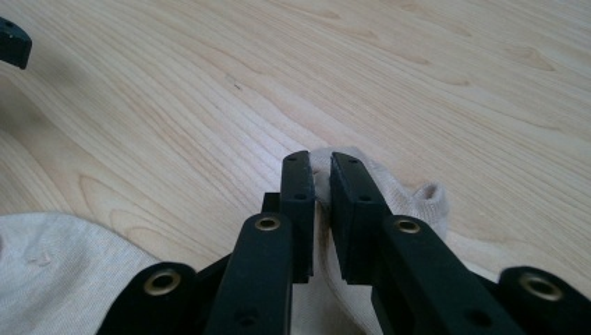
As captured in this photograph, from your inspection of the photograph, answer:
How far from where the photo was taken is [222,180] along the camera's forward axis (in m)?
0.17

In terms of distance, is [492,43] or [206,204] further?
[492,43]

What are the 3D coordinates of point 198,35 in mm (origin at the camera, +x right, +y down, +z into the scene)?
(-75, -102, 234)

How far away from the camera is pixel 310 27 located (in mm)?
247

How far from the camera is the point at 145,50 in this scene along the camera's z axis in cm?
22.3

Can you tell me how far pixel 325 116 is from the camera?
0.648ft

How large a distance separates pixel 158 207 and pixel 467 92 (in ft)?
0.71

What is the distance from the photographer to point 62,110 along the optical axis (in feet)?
0.62

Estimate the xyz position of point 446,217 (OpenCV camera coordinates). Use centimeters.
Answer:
(8.2, 2.7, 16.4)

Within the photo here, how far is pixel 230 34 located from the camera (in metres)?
0.24

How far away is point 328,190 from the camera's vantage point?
10.8 cm

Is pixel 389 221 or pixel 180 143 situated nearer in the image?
pixel 389 221

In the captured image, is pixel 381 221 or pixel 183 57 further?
pixel 183 57

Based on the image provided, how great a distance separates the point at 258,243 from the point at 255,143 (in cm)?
12.4

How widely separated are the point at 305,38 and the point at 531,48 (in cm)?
18.8

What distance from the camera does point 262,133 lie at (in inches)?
7.40

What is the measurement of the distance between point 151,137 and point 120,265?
77mm
